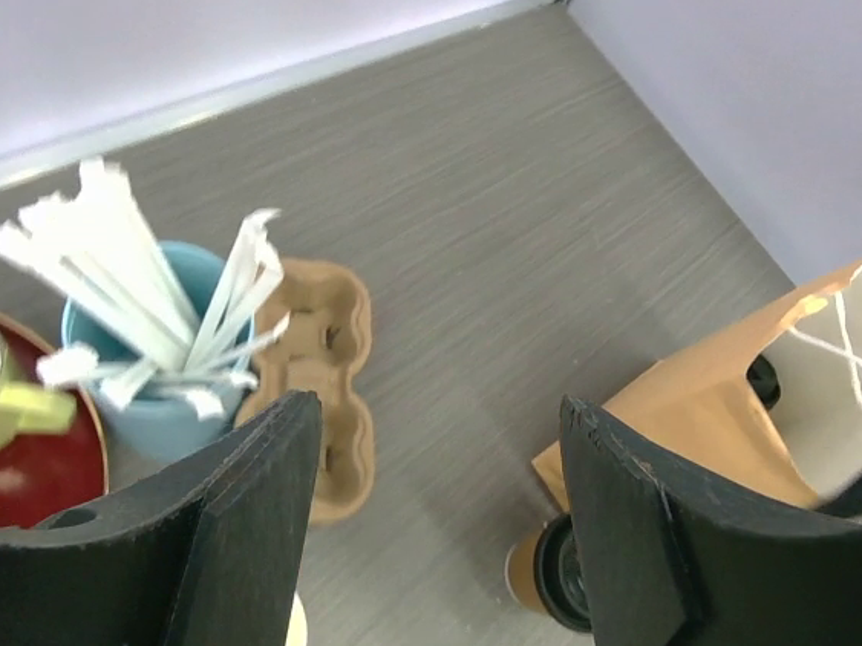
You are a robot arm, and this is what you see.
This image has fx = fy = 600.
(1) I need to know whether the brown cup tray seen at (322,351) is less than 200 mm from the hand's fingertips.
A) Yes
B) No
Solution: B)
(2) What distance lies between the blue cup seen at (163,427) and the tips of the gripper?
A) 434 mm
B) 298 mm
Solution: B)
